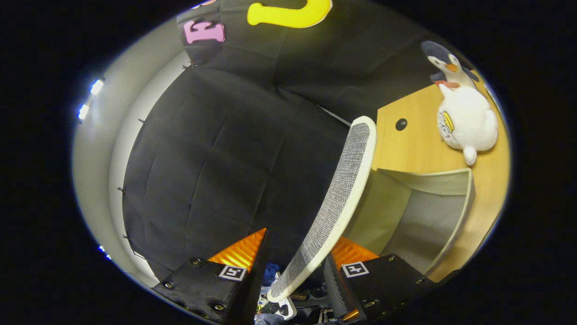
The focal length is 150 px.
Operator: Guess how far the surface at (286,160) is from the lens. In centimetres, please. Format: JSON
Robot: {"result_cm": 86.6}
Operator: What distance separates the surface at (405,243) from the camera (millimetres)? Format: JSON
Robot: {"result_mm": 226}
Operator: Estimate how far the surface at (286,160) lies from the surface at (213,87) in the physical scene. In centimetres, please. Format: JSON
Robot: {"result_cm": 74.9}
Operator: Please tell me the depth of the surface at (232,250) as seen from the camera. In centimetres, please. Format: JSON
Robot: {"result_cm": 8.9}
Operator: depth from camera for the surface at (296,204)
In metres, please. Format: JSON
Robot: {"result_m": 0.860}
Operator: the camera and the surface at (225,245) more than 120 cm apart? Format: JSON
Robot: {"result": false}
